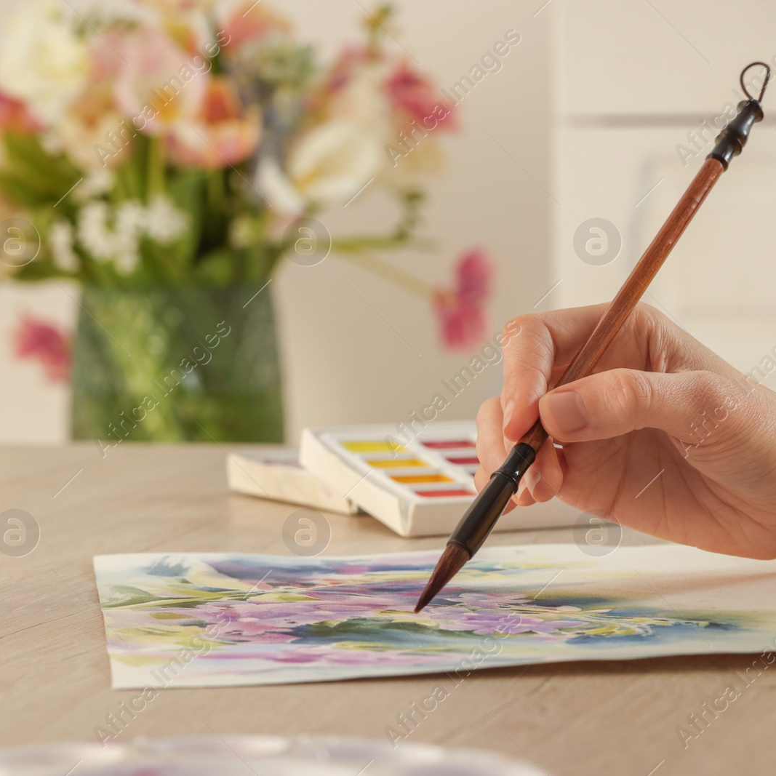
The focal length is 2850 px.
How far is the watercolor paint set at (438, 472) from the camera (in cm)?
128.7
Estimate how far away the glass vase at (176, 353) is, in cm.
199.5
